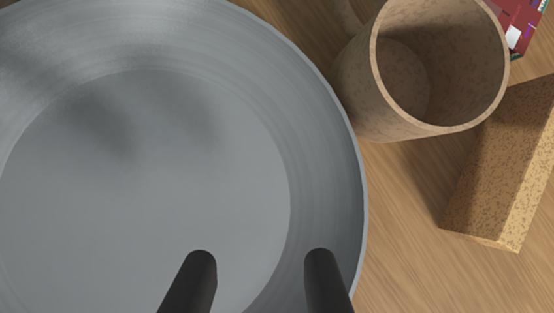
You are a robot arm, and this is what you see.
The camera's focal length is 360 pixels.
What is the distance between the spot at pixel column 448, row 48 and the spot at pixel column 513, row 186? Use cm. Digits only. 8.4
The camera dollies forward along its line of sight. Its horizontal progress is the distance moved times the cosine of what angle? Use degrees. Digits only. 79
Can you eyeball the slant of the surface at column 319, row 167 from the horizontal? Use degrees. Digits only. 34
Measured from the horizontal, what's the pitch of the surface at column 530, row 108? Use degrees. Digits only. 90
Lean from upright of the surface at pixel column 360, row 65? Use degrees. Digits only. 1
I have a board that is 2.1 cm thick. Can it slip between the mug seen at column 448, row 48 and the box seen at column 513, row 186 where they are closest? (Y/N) Y
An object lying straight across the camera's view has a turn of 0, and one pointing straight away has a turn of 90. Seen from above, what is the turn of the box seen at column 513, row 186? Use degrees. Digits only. 63
